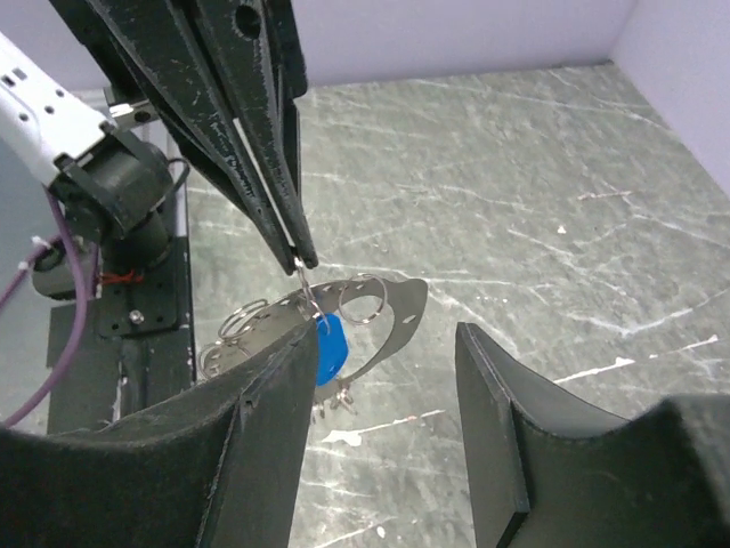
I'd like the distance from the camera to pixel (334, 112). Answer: Around 0.698 meters.
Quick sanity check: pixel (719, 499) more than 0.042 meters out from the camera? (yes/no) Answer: No.
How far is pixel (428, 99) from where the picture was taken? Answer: Around 0.725 meters.
